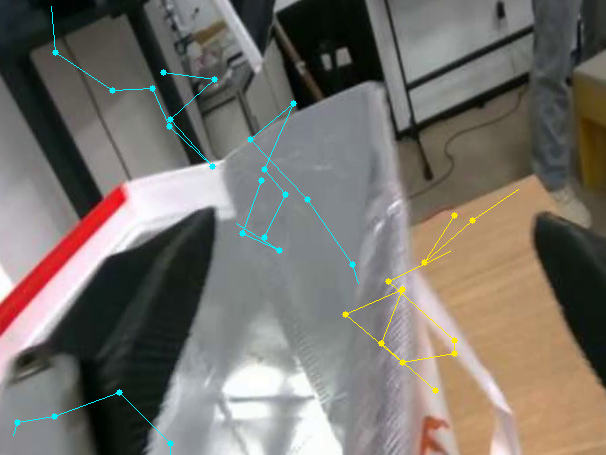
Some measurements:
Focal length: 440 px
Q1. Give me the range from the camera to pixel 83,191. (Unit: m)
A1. 0.87

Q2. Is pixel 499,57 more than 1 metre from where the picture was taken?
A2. yep

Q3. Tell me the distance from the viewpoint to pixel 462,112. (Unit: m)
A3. 2.68

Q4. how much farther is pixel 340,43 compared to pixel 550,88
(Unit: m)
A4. 0.94

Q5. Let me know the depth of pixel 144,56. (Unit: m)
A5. 1.27

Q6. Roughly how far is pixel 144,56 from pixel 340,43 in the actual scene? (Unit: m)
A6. 1.44

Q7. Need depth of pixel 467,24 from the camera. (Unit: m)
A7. 2.46

